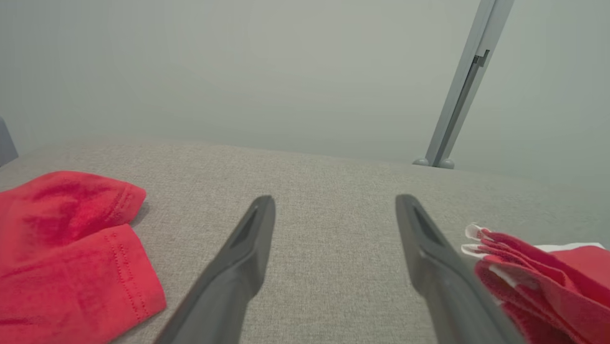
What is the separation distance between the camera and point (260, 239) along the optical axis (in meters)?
0.089

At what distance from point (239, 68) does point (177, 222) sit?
448 mm

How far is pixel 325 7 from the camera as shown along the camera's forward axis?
577 millimetres

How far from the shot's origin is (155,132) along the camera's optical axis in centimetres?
70.6

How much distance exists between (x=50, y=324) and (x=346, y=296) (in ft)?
0.551

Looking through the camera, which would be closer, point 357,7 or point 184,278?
point 184,278

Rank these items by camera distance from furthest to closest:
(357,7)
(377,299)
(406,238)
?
(357,7)
(377,299)
(406,238)

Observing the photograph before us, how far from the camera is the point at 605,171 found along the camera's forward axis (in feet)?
2.407

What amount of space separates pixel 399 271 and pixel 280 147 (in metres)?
0.525

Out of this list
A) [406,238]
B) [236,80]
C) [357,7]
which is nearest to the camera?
[406,238]

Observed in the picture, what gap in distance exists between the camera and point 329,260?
241mm

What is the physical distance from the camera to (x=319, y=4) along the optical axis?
57.4 cm

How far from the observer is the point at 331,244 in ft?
0.840

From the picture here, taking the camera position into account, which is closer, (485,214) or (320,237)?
(320,237)

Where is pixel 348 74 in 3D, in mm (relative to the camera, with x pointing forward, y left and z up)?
(637, -91, 202)

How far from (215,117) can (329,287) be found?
1.821 feet

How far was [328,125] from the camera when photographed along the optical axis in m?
0.696

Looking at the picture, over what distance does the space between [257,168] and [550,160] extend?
0.790 metres

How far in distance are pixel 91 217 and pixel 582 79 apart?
90.9cm

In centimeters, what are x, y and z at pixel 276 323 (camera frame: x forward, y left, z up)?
(19.3, 1.8, -9.6)

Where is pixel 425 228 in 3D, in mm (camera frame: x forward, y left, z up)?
(86, -35, -17)

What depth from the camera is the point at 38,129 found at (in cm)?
71.4

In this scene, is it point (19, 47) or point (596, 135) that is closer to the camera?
point (19, 47)
